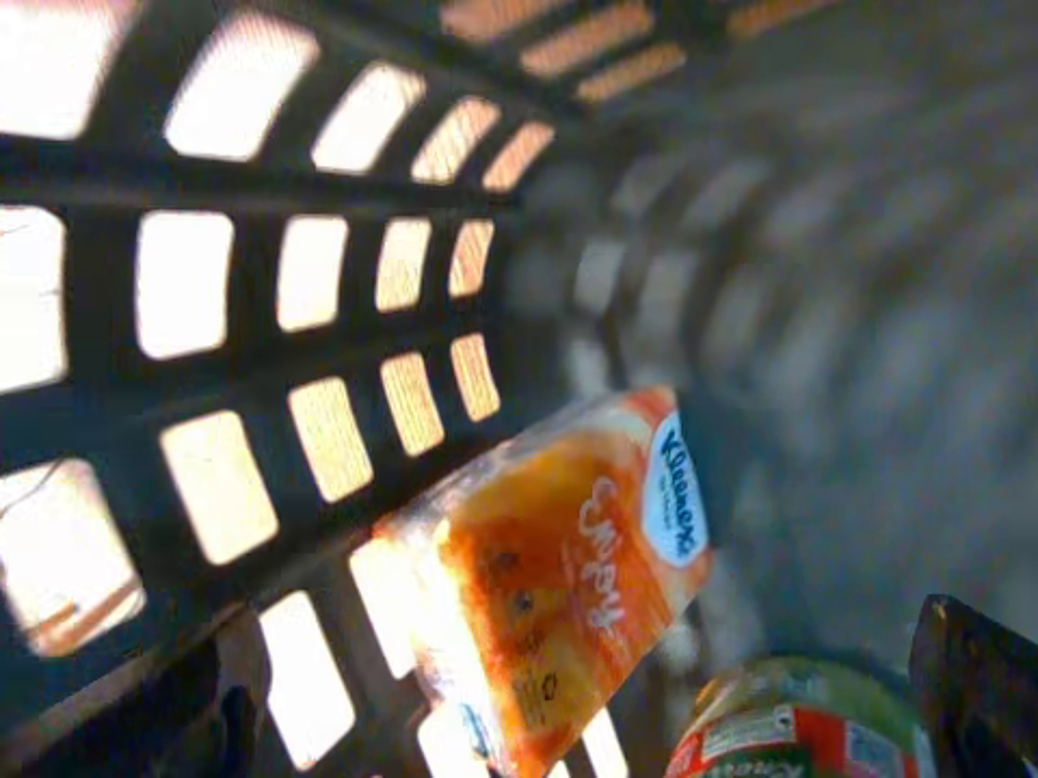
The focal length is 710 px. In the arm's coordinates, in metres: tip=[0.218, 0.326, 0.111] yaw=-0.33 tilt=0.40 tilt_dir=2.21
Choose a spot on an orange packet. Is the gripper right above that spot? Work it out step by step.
Orange packet: at (559, 573)
Going straight down, the gripper lands at: (700, 464)
Offset right in the picture ≈ -0.015 m
Offset up in the picture ≈ -0.007 m
Picture right, in the arm's axes = (cos(yaw), sin(yaw)) = (cos(-0.33), sin(-0.33)) = (0.946, -0.324)
Picture up, in the arm's axes = (-sin(yaw), cos(yaw)) = (0.324, 0.946)
Move = offset right × picture right + offset up × picture up = -0.015 × (0.946, -0.324) + (-0.007) × (0.324, 0.946) = (-0.016, -0.002) m
New position = tip + move = (0.218, 0.326) + (-0.016, -0.002) = (0.202, 0.324) m
Distance to move = √((-0.016)² + (-0.002)²) = 0.016 m
Lined up (within 0.02 m)? 0.016 < 0.02, so yes
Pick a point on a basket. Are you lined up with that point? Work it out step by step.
Basket: at (334, 282)
Going straight down, the gripper lands at: (700, 464)
Offset right in the picture ≈ -0.055 m
Offset up in the picture ≈ 0.044 m
Picture right, in the arm's axes = (cos(yaw), sin(yaw)) = (cos(-0.33), sin(-0.33)) = (0.946, -0.324)
Picture up, in the arm's axes = (-sin(yaw), cos(yaw)) = (0.324, 0.946)
Move = offset right × picture right + offset up × picture up = -0.055 × (0.946, -0.324) + 0.044 × (0.324, 0.946) = (-0.038, 0.059) m
New position = tip + move = (0.218, 0.326) + (-0.038, 0.059) = (0.180, 0.385) m
Distance to move = √((-0.038)² + 0.059²) = 0.070 m
Lined up (within 0.02 m)? 0.070 ≥ 0.02, so no
